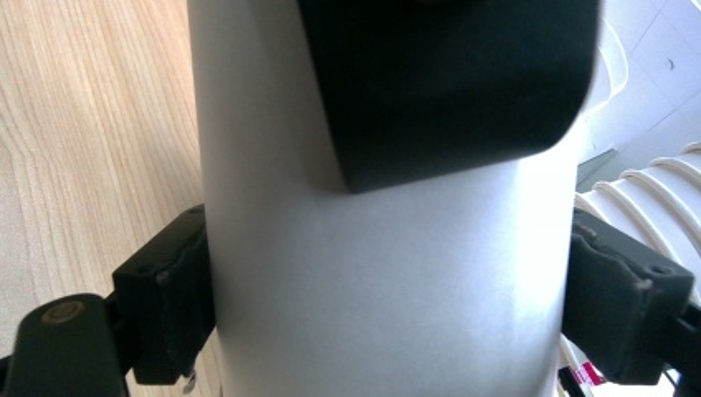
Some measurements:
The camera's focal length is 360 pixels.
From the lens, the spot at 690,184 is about 16.7 cm away.
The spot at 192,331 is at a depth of 7.2 cm.
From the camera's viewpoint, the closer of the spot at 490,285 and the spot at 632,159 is the spot at 490,285.
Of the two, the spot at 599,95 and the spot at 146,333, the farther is the spot at 599,95.
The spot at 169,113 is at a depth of 24.8 cm.
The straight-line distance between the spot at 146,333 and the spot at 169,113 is 22.0 cm.
